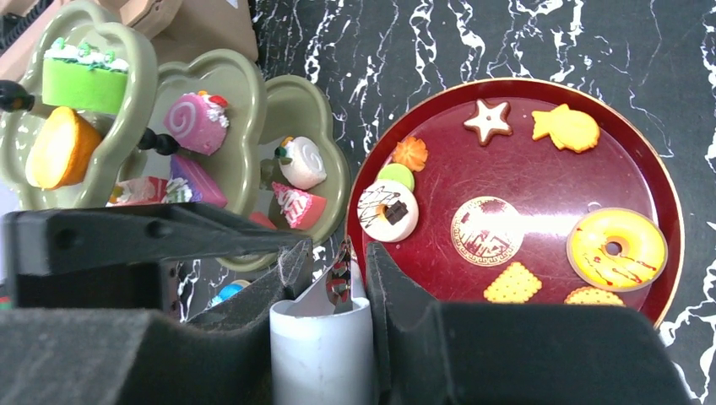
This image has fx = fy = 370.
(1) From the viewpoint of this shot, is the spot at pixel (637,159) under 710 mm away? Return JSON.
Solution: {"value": true}
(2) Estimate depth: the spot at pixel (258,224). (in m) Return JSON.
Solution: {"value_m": 0.221}
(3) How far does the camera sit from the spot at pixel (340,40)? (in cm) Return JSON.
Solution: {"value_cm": 49.3}
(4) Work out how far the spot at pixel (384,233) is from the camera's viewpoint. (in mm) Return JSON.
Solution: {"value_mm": 391}
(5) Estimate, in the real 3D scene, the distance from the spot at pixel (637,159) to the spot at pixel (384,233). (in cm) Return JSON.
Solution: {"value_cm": 23.8}
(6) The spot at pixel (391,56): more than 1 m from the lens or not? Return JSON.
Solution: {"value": false}
